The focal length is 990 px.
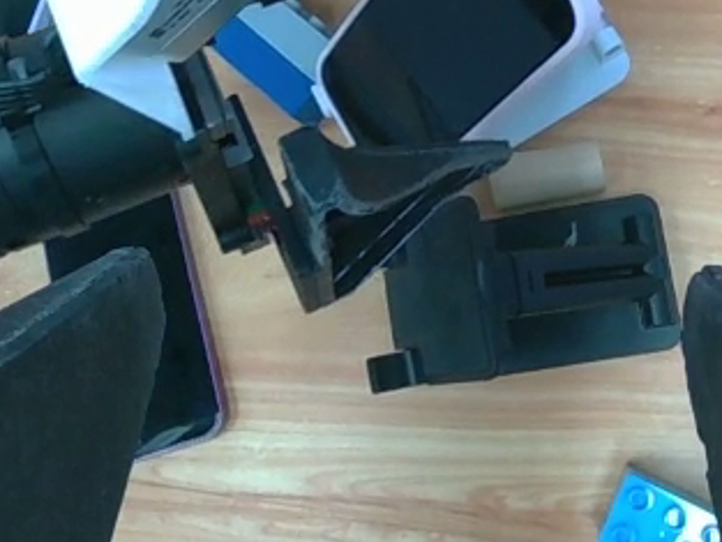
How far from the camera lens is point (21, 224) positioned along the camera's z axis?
0.274 m

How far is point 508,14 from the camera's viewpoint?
1.090 feet

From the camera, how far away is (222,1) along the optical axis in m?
0.207

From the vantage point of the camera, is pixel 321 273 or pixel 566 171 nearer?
pixel 321 273

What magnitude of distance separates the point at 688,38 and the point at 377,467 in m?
0.244

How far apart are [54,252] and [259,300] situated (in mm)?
106

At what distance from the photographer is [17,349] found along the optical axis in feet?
0.359

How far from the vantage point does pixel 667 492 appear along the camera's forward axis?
396 mm

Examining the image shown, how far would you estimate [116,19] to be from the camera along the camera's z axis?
0.647ft

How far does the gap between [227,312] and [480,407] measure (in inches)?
5.09

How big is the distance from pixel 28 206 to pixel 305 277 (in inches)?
3.03

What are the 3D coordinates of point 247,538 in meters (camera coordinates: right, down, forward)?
(-0.050, 0.121, 0.477)

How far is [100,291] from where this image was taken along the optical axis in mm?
131

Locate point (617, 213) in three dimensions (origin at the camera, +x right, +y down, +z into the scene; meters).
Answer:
(0.115, -0.026, 0.434)

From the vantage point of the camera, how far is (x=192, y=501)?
48.5cm

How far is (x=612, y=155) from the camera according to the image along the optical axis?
446mm

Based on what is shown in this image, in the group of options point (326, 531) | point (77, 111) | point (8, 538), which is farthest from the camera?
point (326, 531)

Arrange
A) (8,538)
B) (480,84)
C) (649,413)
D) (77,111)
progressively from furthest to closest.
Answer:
(649,413) → (480,84) → (77,111) → (8,538)

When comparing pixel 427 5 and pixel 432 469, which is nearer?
pixel 427 5

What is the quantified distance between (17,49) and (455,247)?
173 mm

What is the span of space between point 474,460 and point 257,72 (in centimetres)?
20.3

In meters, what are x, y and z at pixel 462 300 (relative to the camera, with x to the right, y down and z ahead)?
(0.039, 0.011, 0.375)

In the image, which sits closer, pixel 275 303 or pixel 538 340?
pixel 538 340
